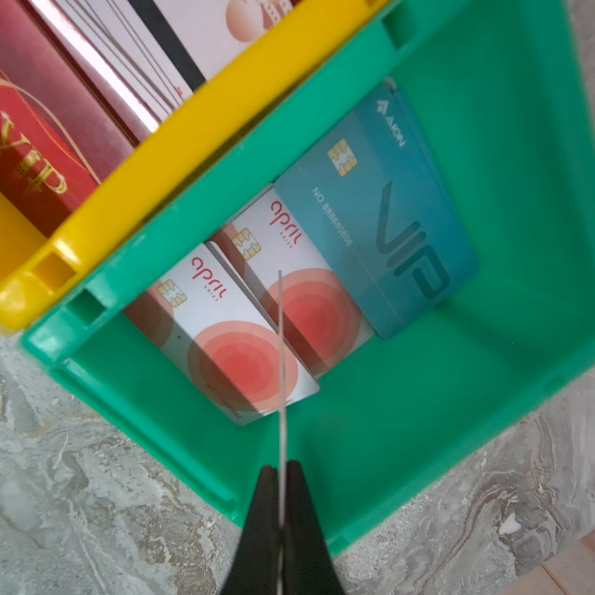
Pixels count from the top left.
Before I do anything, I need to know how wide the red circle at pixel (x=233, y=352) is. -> About 4 centimetres across.
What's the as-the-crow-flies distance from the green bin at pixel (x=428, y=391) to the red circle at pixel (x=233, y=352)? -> Somewhere around 8 centimetres.
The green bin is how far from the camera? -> It's 13 centimetres away.
